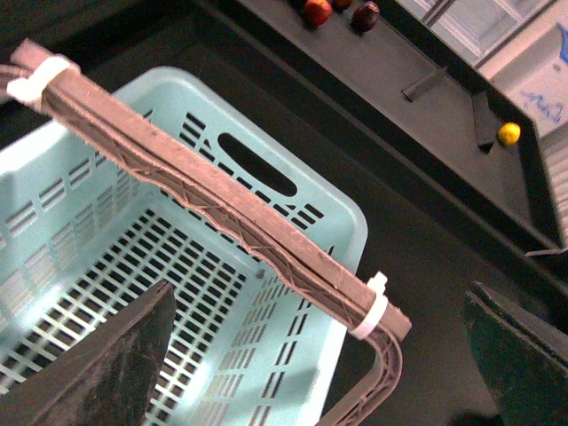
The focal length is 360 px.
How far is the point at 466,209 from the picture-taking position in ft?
2.602

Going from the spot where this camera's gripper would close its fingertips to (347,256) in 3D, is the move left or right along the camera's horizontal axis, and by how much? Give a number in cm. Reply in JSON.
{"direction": "right", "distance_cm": 5.8}

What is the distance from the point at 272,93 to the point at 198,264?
42.5cm

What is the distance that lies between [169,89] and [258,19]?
0.419 meters

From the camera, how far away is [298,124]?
29.07 inches

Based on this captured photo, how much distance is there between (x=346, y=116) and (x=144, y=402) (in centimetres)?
71.1

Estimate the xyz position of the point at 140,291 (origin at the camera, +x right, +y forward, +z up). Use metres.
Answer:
(-0.173, 0.428, -0.091)

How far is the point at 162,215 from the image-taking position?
1.580ft

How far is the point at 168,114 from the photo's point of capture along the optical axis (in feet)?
1.251

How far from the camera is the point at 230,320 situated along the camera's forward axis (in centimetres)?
46.0

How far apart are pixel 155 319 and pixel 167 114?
1.107ft

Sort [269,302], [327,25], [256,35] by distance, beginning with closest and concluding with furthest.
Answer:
1. [269,302]
2. [256,35]
3. [327,25]

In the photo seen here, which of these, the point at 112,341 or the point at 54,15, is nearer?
the point at 112,341

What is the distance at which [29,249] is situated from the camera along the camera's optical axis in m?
0.303

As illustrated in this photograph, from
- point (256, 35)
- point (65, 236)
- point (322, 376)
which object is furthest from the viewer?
point (256, 35)

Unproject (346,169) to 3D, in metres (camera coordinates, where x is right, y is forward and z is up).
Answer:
(0.132, 0.746, 0.098)

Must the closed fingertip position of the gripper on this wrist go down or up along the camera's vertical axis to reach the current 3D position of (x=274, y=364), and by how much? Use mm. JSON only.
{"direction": "down", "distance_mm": 120}

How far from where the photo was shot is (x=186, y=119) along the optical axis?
1.286ft

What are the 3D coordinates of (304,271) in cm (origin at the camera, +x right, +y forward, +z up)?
(1.1, 18.5, -2.9)

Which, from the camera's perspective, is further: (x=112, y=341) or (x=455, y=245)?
(x=455, y=245)

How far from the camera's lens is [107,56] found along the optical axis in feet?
1.815

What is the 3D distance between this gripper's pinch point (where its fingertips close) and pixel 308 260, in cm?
8.6

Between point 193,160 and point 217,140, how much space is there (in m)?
0.233

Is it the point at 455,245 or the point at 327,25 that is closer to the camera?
the point at 455,245

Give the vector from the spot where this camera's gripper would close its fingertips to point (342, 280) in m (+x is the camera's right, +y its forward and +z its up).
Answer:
(0.023, 0.092, -0.014)

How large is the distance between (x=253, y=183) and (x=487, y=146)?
107.7cm

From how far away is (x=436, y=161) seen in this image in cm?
83.8
